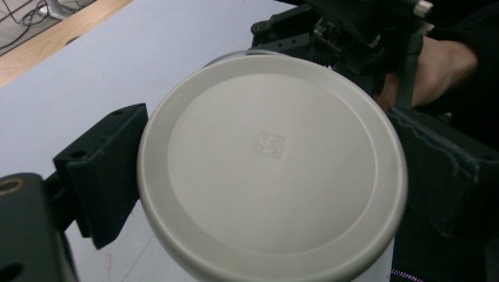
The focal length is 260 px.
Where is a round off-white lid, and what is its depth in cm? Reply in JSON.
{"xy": [271, 168], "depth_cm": 7.4}
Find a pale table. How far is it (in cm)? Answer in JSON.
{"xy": [118, 65], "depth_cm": 37.3}
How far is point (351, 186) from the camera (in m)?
0.072
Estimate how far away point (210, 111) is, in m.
0.082
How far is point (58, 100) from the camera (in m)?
0.330
